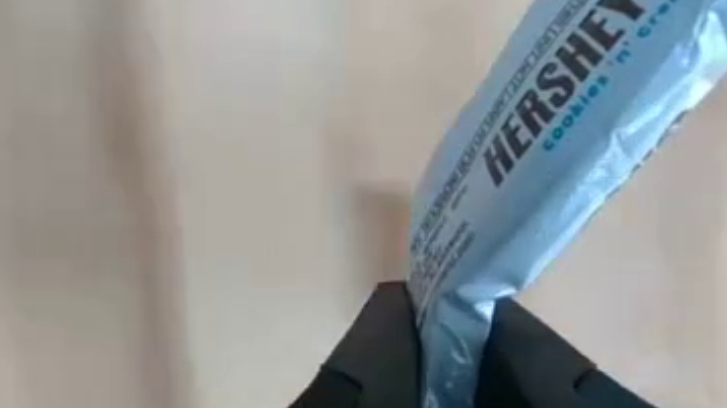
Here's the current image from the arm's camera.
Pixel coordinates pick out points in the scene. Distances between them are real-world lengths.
Q1. how far away is point x=126, y=177 from point x=165, y=199
A rough figure will do.
A1. 1 cm

Q2. Now find how far point x=587, y=47 is from point x=459, y=348. A rough figure will do.
A2. 4 cm

Q3. Tell me: point x=587, y=47 or point x=165, y=199, which is nearer the camera?
A3. Point x=587, y=47

Q4. Checking: how far is point x=537, y=236 from my camera right now? A rough figure will do.
A4. 8 cm

Q5. Point x=283, y=354 is less than 10 cm from camera, true?
A5. No

